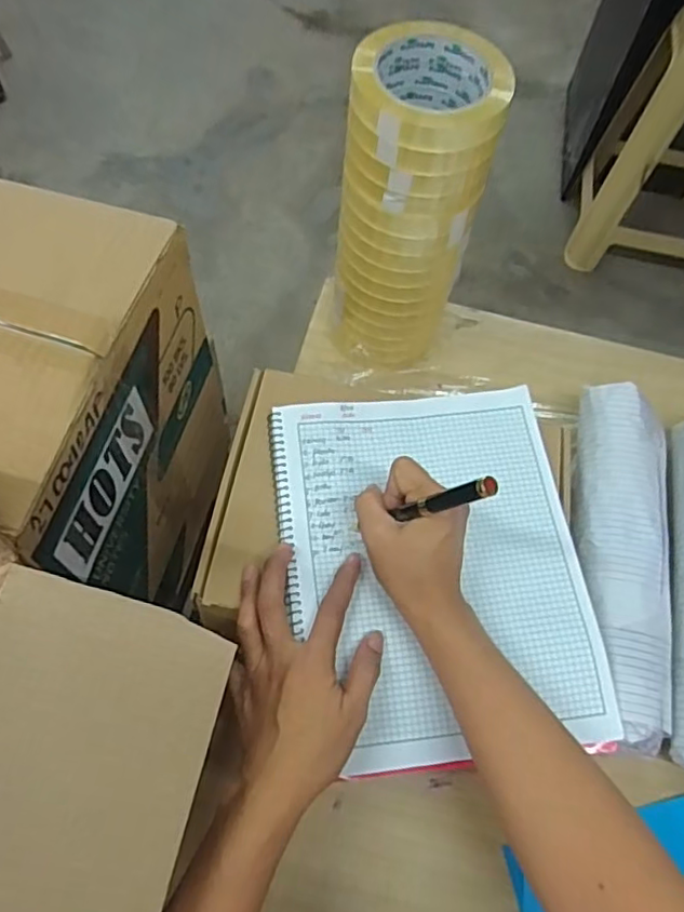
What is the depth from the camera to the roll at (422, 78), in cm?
44.8
